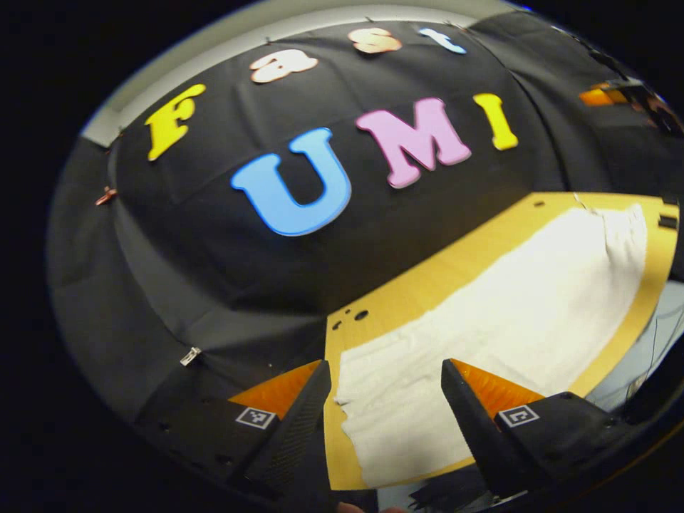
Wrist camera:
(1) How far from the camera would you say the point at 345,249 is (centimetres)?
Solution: 73.5 centimetres.
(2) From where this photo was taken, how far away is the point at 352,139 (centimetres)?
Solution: 58.4 centimetres.
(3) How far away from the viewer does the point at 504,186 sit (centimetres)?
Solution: 70.7 centimetres.
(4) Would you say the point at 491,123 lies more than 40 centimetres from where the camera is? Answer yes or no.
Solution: Yes.
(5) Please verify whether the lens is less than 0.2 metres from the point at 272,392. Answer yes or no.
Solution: Yes.
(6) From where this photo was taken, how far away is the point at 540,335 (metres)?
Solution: 0.255 metres.
